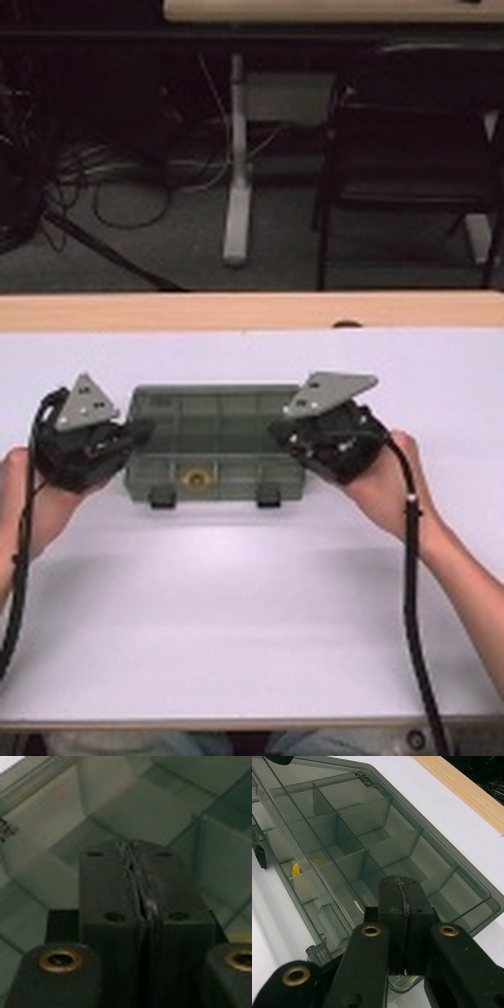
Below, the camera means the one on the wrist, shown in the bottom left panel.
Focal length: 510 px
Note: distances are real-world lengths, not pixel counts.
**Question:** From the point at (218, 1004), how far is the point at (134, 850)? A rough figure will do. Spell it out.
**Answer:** Five centimetres

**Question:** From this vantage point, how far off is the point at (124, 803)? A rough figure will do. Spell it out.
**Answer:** Twenty-two centimetres

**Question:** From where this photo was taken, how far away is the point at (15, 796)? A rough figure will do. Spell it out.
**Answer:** Twenty centimetres

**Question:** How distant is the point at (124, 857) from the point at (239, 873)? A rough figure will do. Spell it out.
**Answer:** Nine centimetres

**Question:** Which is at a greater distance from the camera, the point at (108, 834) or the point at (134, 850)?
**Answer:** The point at (108, 834)

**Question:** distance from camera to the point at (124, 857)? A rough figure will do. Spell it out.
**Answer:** Eleven centimetres

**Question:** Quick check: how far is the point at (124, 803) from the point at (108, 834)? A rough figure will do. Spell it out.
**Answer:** Two centimetres

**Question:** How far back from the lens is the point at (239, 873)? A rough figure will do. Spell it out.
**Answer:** Nineteen centimetres

